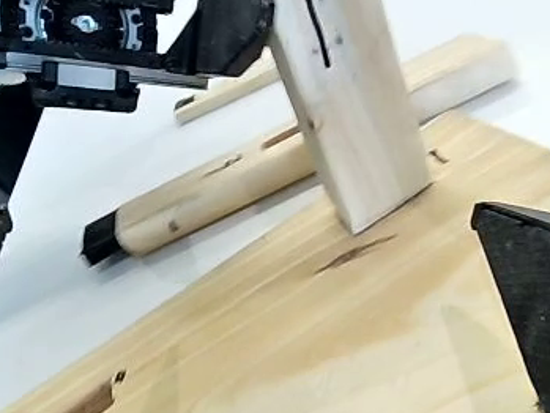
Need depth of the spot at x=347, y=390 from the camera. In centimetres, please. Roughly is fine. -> The estimated depth of the spot at x=347, y=390 from the camera is 14 centimetres.
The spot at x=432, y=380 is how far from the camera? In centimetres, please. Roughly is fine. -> Measured from the camera, the spot at x=432, y=380 is 14 centimetres away.
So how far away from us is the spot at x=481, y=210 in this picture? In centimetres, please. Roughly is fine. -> The range from the camera to the spot at x=481, y=210 is 10 centimetres.
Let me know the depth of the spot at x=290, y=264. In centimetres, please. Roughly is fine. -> The spot at x=290, y=264 appears at a camera distance of 20 centimetres.
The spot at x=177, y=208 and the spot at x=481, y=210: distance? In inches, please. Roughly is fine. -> Going straight from the spot at x=177, y=208 to the spot at x=481, y=210 covers 7 inches.
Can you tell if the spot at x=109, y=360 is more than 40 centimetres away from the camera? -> No.
